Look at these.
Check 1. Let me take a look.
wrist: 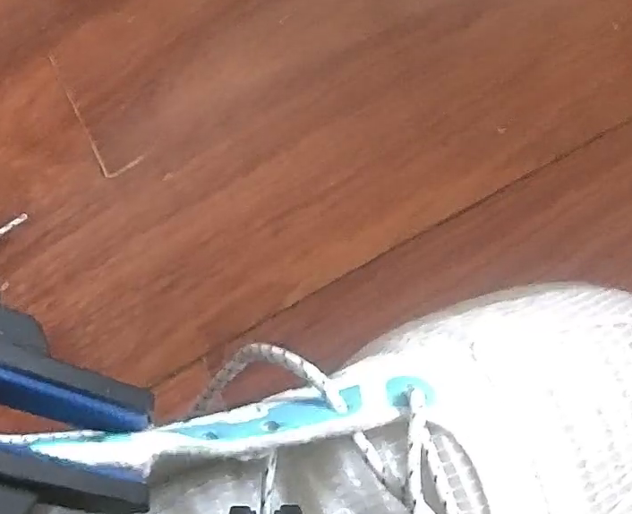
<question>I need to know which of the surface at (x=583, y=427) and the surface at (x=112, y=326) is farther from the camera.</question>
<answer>the surface at (x=112, y=326)</answer>
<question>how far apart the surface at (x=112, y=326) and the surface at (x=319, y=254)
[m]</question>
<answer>0.085 m</answer>
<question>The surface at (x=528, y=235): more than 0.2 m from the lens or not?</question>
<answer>yes</answer>
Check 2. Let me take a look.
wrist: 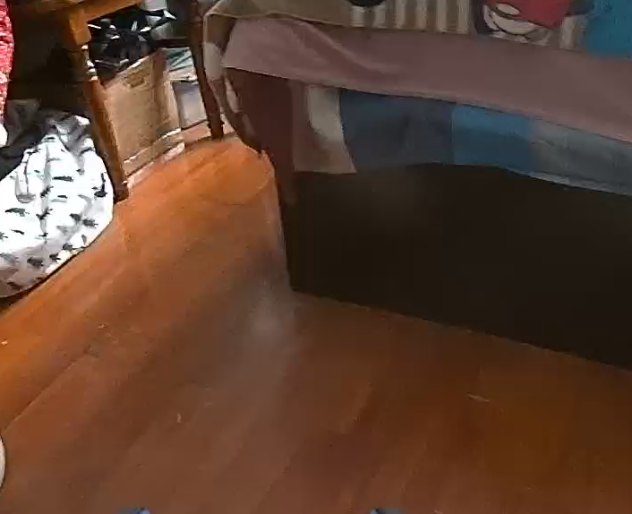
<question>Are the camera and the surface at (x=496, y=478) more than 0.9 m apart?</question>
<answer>no</answer>
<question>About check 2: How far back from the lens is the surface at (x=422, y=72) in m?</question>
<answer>0.731 m</answer>
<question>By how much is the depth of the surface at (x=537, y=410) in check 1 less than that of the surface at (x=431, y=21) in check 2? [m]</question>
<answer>0.537 m</answer>
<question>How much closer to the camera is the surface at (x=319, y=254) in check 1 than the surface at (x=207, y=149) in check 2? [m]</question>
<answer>1.224 m</answer>
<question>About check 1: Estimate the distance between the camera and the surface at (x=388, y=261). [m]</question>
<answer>0.249 m</answer>
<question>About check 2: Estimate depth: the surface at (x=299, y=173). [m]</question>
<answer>0.846 m</answer>
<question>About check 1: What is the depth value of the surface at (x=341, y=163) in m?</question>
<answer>0.267 m</answer>
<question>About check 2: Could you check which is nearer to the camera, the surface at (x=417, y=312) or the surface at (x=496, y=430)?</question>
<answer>the surface at (x=496, y=430)</answer>
